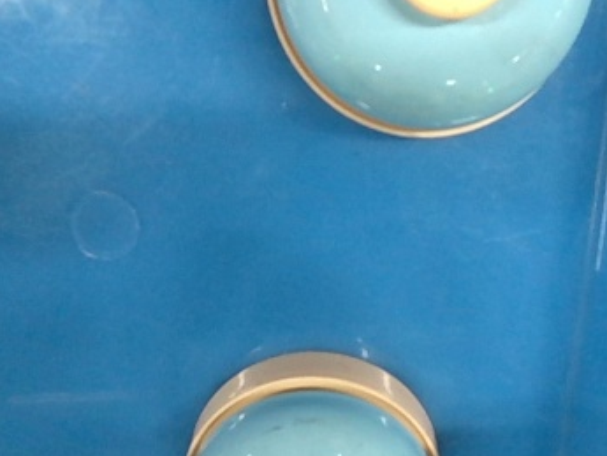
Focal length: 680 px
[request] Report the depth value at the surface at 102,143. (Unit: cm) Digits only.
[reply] 15.6
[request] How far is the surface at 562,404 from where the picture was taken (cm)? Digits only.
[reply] 16.5
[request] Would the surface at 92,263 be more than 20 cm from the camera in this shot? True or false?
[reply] False.
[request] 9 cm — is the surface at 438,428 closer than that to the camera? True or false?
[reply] False.
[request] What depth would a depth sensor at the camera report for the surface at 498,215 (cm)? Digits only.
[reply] 15.4
